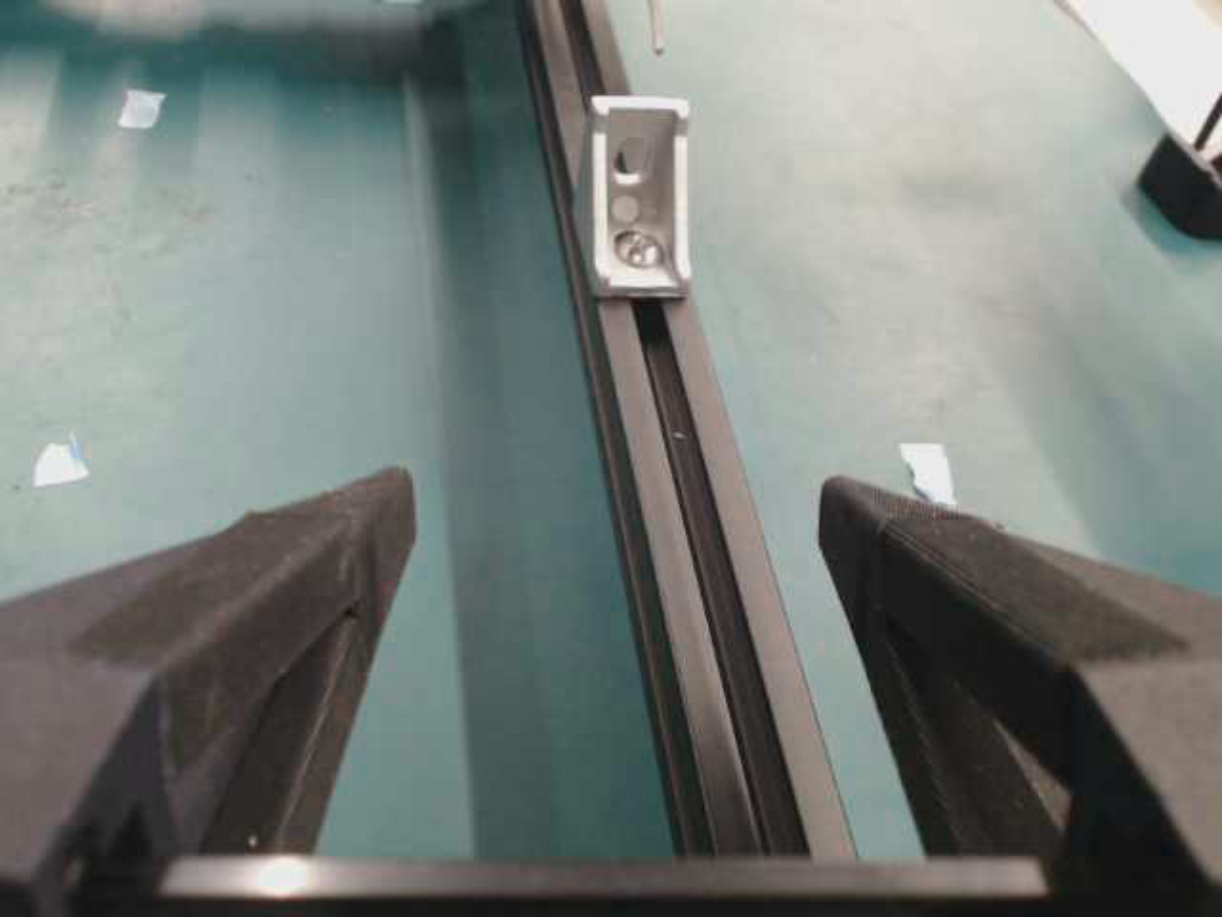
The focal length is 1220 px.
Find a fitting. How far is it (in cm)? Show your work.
Pixel: (636, 191)
Edge pixels: (635, 95), (637, 294)
Size in the image = √((637 − 635)² + (294 − 95)²) = 199 px
True size ≈ 3.8 cm
Depth = focal length × true size / size in the image = 1220 × 3.8 / 199 = 23.3 cm
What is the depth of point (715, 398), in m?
0.223
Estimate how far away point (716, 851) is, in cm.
16.2
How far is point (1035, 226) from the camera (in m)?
0.343
